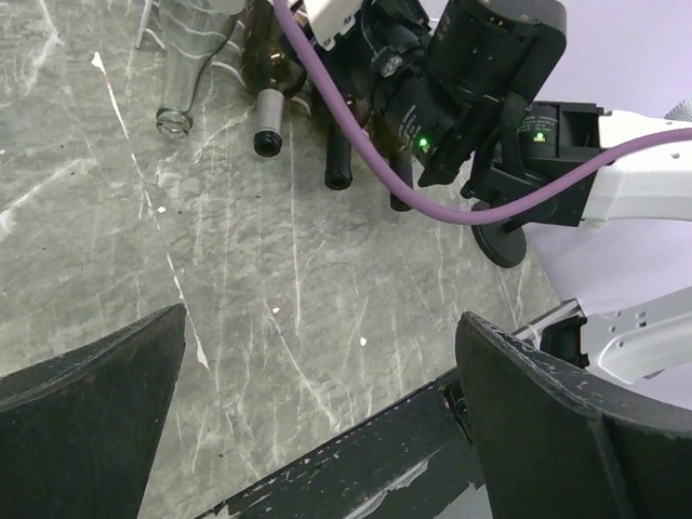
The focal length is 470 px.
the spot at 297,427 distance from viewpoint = 42.6 centimetres.
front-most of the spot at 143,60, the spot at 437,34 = The spot at 437,34.
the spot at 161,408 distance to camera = 13.1 centimetres.
